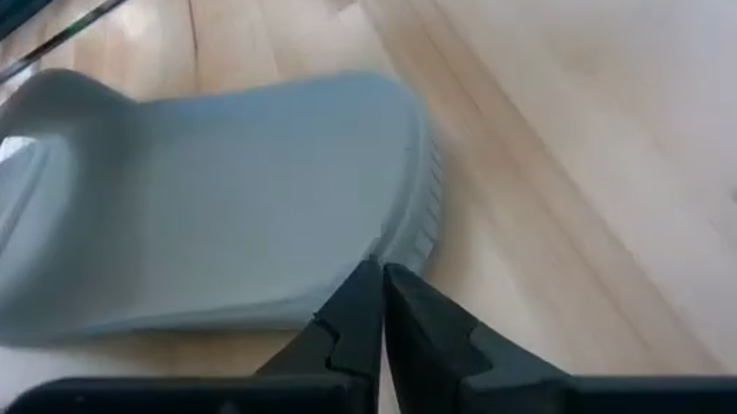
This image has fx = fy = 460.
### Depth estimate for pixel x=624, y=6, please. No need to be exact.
The camera is separated from pixel x=624, y=6 by 147 millimeters.

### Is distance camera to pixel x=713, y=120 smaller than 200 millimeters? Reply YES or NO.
YES

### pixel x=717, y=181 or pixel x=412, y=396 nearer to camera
Of pixel x=717, y=181 and pixel x=412, y=396, the camera is closer to pixel x=412, y=396.

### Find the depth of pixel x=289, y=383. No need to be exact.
In this image, the depth of pixel x=289, y=383 is roughly 35 millimeters.

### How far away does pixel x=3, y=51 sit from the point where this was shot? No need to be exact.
The depth at pixel x=3, y=51 is 346 millimeters.

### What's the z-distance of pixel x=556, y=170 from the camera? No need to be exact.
From the viewpoint of this photo, pixel x=556, y=170 is 133 millimeters away.

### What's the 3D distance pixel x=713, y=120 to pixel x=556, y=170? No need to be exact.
The real-world distance between pixel x=713, y=120 and pixel x=556, y=170 is approximately 39 millimeters.

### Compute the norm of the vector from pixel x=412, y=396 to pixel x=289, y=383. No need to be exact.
The segment joining pixel x=412, y=396 and pixel x=289, y=383 has a length of 50 millimeters.

